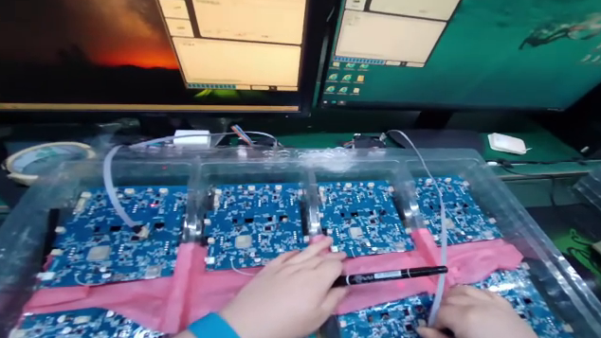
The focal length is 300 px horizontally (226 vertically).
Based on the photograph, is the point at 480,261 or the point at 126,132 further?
the point at 126,132

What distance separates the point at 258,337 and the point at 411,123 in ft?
1.832

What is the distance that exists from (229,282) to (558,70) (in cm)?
65.3

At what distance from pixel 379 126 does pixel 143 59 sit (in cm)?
41.3

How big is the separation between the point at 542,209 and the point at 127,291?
62.1cm

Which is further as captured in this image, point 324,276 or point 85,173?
point 85,173

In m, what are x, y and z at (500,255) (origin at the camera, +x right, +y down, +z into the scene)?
(0.252, 0.146, 0.341)

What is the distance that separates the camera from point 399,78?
444 mm

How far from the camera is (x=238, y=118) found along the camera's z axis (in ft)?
1.922

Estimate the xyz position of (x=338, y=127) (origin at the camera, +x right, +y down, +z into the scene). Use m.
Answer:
(0.080, -0.110, 0.600)

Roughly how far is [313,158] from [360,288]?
0.722ft

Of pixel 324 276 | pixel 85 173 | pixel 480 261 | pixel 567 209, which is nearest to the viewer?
pixel 324 276

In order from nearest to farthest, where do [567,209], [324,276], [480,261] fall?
[324,276], [480,261], [567,209]

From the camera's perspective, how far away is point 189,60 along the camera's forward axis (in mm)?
396

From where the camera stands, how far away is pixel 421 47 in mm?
389

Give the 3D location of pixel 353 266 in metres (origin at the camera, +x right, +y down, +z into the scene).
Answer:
(0.061, 0.145, 0.336)

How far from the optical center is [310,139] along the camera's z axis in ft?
1.951

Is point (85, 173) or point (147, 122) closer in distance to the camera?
point (85, 173)

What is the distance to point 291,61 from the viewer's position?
0.406m

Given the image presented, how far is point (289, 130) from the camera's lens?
59.7 centimetres

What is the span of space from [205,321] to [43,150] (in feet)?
1.468

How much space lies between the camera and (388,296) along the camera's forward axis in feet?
0.987

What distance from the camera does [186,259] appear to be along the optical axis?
1.088 feet
